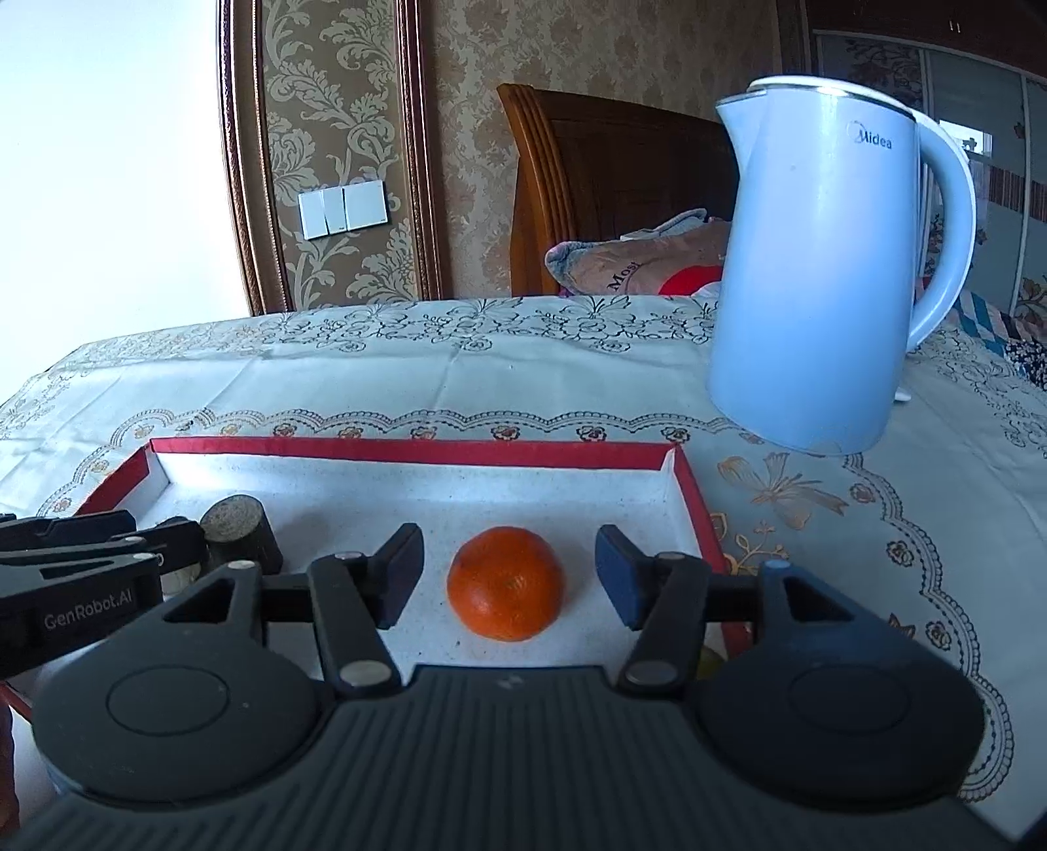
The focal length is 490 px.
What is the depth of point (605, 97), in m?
1.198
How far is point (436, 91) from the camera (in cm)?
89.6
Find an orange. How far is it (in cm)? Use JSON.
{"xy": [506, 583], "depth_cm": 16.4}
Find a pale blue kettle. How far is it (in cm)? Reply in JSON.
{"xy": [818, 281], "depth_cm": 23.8}
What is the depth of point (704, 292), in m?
0.876
